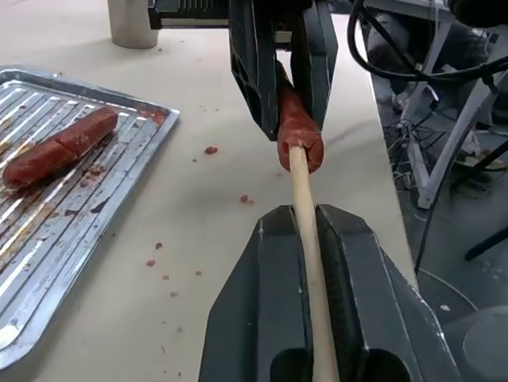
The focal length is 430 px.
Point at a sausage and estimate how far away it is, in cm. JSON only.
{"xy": [70, 143], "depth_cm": 25.9}
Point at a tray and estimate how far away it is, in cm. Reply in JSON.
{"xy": [21, 246], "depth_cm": 20.3}
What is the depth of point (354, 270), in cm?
7.0
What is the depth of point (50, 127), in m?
0.29
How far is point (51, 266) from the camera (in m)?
0.20
